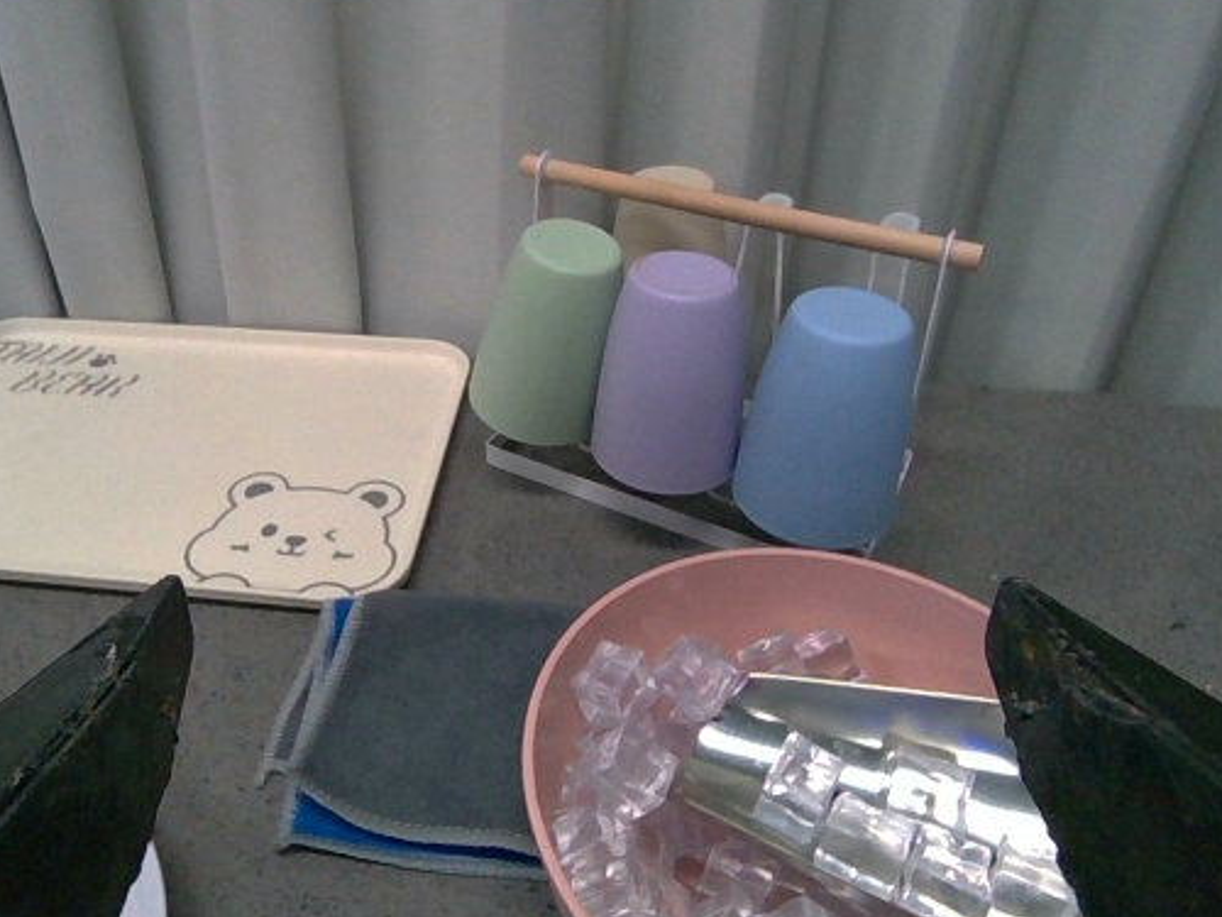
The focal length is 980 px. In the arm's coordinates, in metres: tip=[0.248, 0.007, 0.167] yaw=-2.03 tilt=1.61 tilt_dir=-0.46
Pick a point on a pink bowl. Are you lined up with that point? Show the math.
Pink bowl: pixel (915, 632)
Going straight down, the gripper lands: below the image
Error right in the image ≈ 0.150 m
Error up in the image ≈ 0.207 m
Image right, in the arm's axes = (cos(yaw), sin(yaw)) = (cos(-2.03), sin(-2.03)) = (-0.443, -0.896)
Image up, in the arm's axes = (-sin(yaw), cos(yaw)) = (0.896, -0.443)
Move = error right × image right + error up × image up = 0.150 × (-0.443, -0.896) + 0.207 × (0.896, -0.443) = (0.119, -0.226) m
New position = tip + move = (0.248, 0.007) + (0.119, -0.226) = (0.367, -0.219) m
Distance to move = √(0.119² + (-0.226)²) = 0.255 m
Lined up (within 0.02 m)? 0.255 ≥ 0.02, so no
